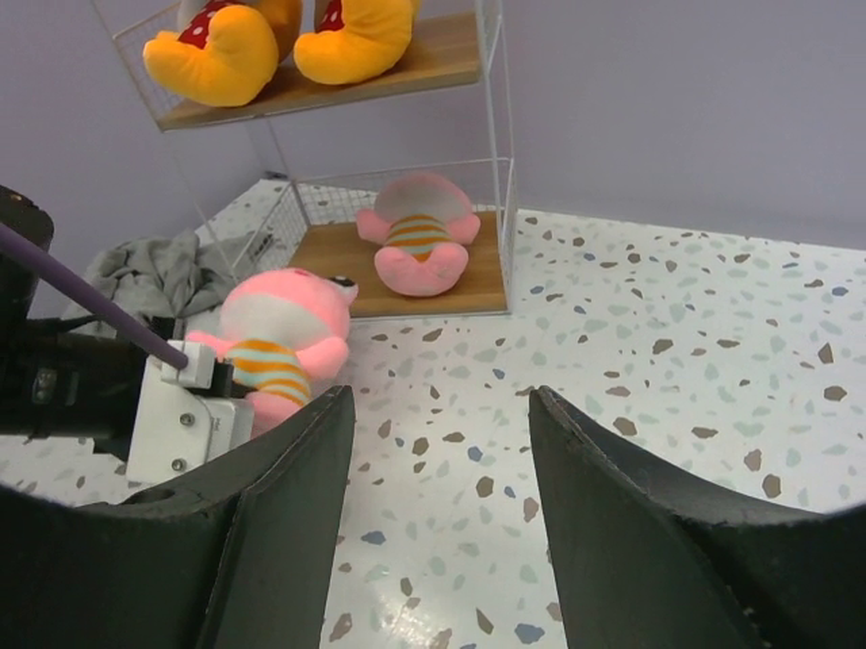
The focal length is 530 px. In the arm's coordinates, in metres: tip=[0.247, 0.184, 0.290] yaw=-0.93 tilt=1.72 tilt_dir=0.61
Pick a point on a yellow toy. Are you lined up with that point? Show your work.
Yellow toy: at (230, 46)
Spot straight below the gripper: below the picture
Error right in the picture ≈ -0.152 m
Error up in the picture ≈ 0.334 m
Picture right, in the arm's axes = (cos(yaw), sin(yaw)) = (cos(-0.93), sin(-0.93)) = (0.598, -0.802)
Picture up, in the arm's axes = (-sin(yaw), cos(yaw)) = (0.802, 0.598)
Move = error right · picture right + error up · picture up = -0.152 · (0.598, -0.802) + 0.334 · (0.802, 0.598) = (0.177, 0.322) m
New position = tip + move = (0.247, 0.184) + (0.177, 0.322) = (0.424, 0.506) m
Length of the move = √(0.177² + 0.322²) = 0.367 m
Lined up (within 0.02 m)? 0.367 ≥ 0.02, so no
